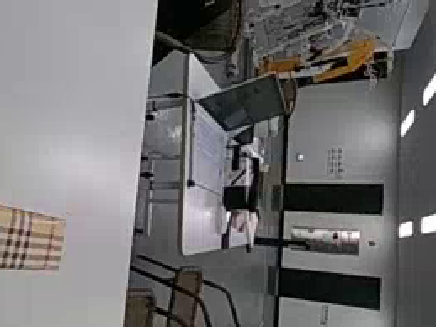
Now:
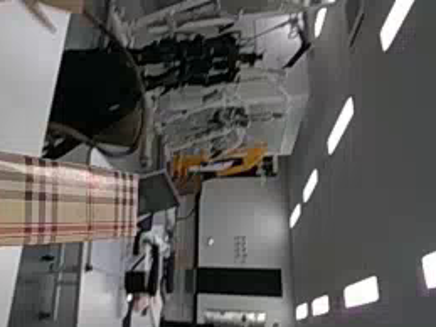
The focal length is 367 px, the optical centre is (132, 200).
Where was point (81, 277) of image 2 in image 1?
[184, 192]
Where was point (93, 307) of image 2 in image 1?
[194, 223]
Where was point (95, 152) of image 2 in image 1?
[192, 58]
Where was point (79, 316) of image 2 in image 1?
[184, 231]
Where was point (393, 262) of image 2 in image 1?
out of view
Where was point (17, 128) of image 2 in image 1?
[128, 25]
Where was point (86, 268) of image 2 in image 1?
[188, 184]
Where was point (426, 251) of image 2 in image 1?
out of view
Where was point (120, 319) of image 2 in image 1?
[219, 235]
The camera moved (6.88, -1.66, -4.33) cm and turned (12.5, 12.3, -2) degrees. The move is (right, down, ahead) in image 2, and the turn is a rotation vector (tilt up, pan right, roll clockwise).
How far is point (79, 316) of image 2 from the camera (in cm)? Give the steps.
In image 1: (184, 231)
Lens distortion: small
With the camera's turn undone = (184, 231) rotated by (-12.5, -12.3, 2) degrees = (102, 315)
Parallax in x = 102 − 79 = 23 px
Pixels from centre = 102 − 132 = -30 px
Depth = (focal length × move right − pixels from centre × move ahead) ÷ parallax = (367 × 6.88 − (-30) × (-4.33)) ÷ 23 = (2524.96 − 129.9) ÷ 23 = 2395.06 ÷ 23 = 104.1 cm
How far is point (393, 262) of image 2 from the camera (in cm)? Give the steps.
In image 1: out of view, so can't triangulate
Depth by eye ≈ 378.0 cm
